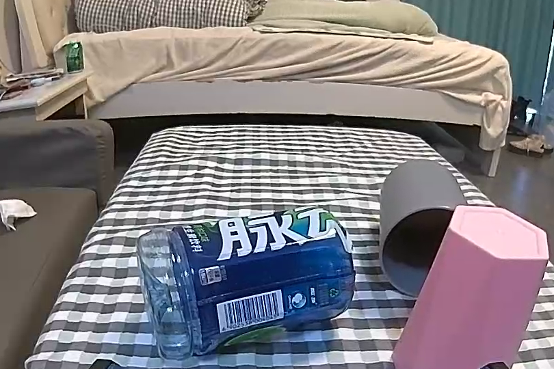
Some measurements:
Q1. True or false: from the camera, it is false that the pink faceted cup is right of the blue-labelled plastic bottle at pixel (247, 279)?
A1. False

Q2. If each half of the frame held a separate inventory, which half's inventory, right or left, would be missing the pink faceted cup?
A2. Left

